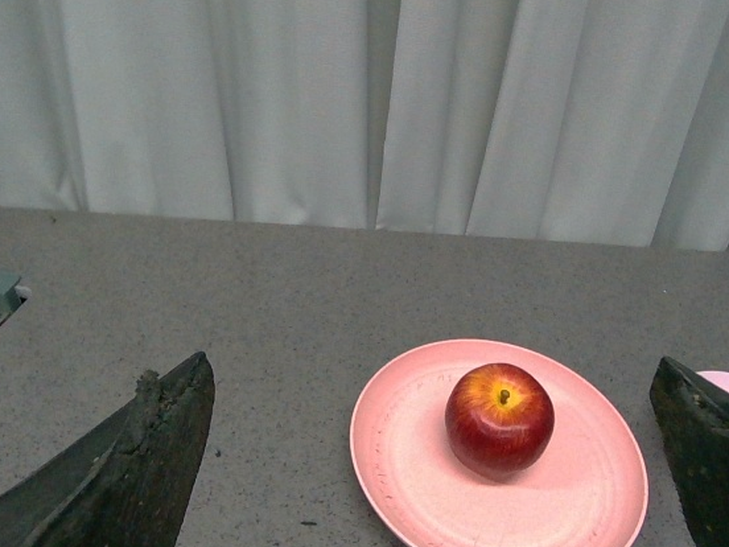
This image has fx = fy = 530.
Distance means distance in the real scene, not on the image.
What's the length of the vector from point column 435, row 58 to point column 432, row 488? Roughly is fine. 47 centimetres
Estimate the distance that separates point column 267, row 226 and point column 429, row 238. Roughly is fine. 23 centimetres
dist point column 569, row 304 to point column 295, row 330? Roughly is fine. 32 centimetres
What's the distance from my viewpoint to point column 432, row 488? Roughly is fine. 39 centimetres
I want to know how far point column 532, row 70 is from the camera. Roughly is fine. 61 centimetres
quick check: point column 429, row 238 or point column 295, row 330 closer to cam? point column 295, row 330
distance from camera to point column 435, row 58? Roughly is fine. 61 centimetres
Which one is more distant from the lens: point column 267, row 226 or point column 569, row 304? point column 267, row 226
